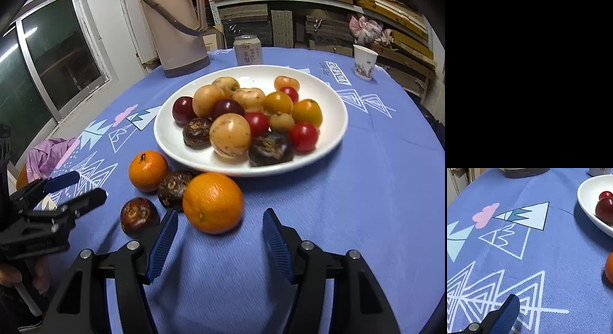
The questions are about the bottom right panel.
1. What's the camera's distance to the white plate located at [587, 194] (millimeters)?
Roughly 251mm from the viewpoint.
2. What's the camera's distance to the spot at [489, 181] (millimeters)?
Roughly 452mm from the viewpoint.
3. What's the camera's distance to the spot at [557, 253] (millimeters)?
Roughly 197mm from the viewpoint.
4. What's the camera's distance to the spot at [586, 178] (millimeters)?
Roughly 364mm from the viewpoint.
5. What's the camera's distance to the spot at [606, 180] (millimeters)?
Roughly 282mm from the viewpoint.
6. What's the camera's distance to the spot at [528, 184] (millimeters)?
Roughly 377mm from the viewpoint.
